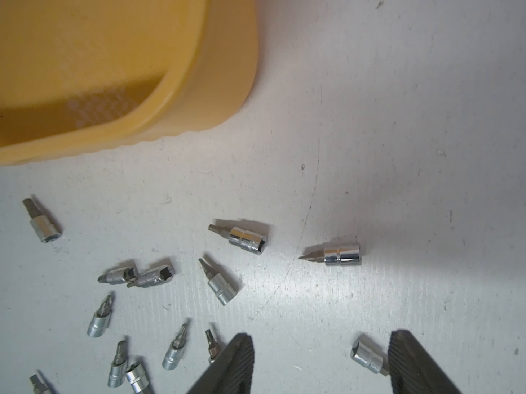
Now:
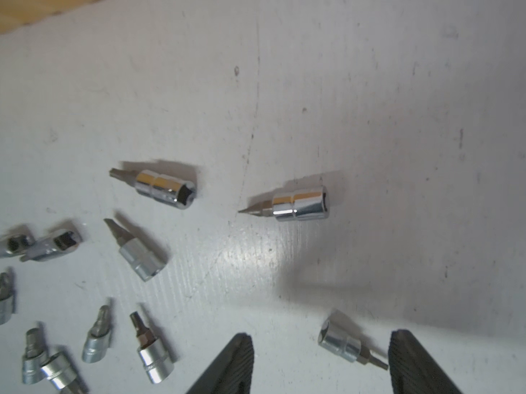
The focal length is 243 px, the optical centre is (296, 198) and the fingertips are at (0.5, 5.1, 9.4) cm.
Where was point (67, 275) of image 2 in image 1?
[157, 299]
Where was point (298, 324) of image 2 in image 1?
[334, 343]
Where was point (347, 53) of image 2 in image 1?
[376, 160]
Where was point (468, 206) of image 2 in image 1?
[458, 260]
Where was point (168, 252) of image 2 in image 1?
[240, 284]
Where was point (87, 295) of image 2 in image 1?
[170, 315]
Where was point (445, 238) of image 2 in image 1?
[443, 282]
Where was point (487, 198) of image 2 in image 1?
[470, 256]
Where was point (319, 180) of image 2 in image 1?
[355, 238]
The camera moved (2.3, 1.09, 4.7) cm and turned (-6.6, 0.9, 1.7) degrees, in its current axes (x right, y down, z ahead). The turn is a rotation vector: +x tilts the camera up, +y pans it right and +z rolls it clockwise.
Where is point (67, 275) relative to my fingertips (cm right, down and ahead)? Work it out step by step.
Same point in image 1: (157, 299)
Lens distortion: small
With the camera's turn undone = (157, 299) rotated by (6.6, -0.9, -1.7) degrees = (160, 272)
Disparity in x = 160 - 67 = 93 px
Pixels from centre = 160 - 296 = -136 px
Depth = (focal length * move right - pixels from centre * move ahead) / disparity = (243 * 2.3 - (-136) * 4.7) / 93 = (558.9 - (-639.2)) / 93 = 1198.1 / 93 = 12.9 cm
Right of the camera ≈ -12.3 cm
Down from the camera ≈ 3.8 cm
From the fingertips = (right, down, depth) - fingertips = (-12.3, 3.8, 12.9) - (0.5, 5.1, 9.4) = (-12.8, -1.3, 3.5) cm
If I closed now, would that point be between the fingertips? no
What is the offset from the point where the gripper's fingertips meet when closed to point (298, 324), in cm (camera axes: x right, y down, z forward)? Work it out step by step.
Same point in image 1: (334, 343)
Lens distortion: small
With the camera's turn undone = (334, 343) rotated by (6.6, -0.9, -1.7) degrees = (332, 306)
Disparity in x = 332 - 298 = 34 px
Pixels from centre = 332 - 296 = 36 px
Depth = (focal length * move right - pixels from centre * move ahead) / disparity = (243 * 2.3 - 36 * 4.7) / 34 = (558.9 - 169.2) / 34 = 389.7 / 34 = 11.5 cm
Right of the camera ≈ 0.1 cm
Down from the camera ≈ 5.5 cm
From the fingertips = (right, down, depth) - fingertips = (0.1, 5.5, 11.5) - (0.5, 5.1, 9.4) = (-0.4, 0.4, 2.1) cm
If I closed now, would that point be between the fingertips? no
